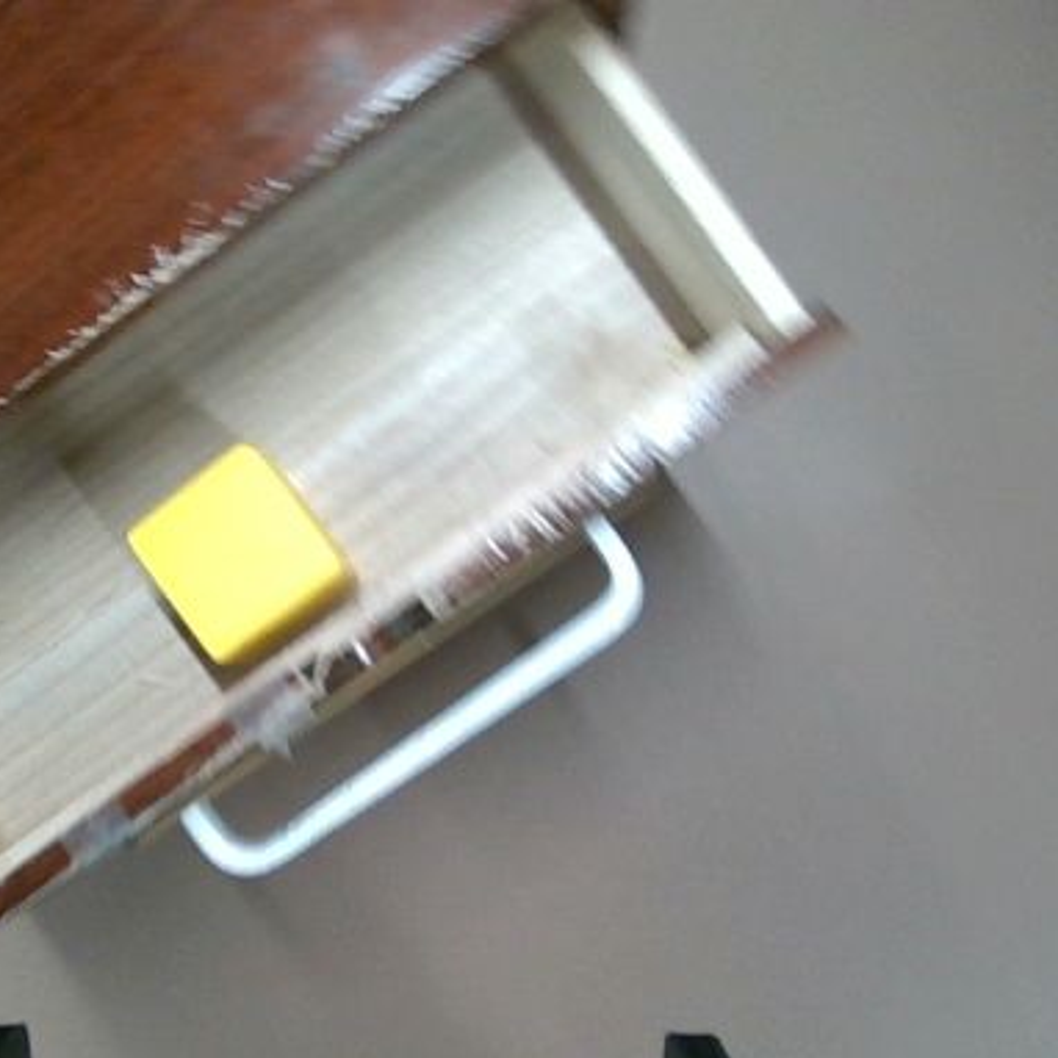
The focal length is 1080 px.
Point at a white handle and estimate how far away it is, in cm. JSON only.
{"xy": [239, 857], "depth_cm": 34.1}
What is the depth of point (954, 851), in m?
0.47
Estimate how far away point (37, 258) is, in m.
0.29
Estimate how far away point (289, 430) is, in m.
0.37
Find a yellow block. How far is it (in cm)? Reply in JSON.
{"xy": [239, 555], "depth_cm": 32.4}
